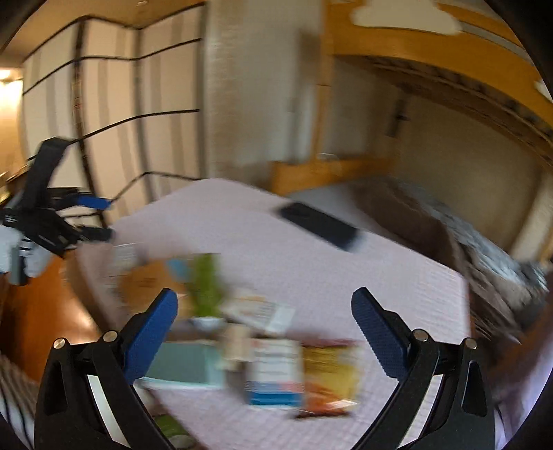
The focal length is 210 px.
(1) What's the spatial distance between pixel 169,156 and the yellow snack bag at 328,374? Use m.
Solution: 1.78 metres
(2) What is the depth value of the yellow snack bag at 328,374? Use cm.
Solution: 16 centimetres
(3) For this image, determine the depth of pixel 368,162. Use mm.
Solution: 1635 millimetres
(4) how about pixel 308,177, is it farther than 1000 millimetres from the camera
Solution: yes
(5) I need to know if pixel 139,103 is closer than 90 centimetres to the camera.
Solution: no
